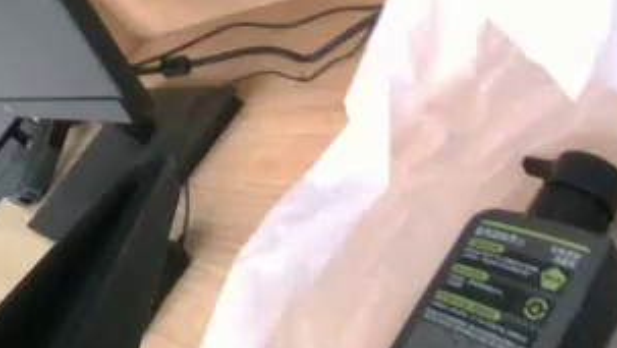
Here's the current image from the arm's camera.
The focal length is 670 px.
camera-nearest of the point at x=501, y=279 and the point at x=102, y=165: point at x=501, y=279
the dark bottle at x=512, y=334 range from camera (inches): 9.1
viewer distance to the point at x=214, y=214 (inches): 21.0
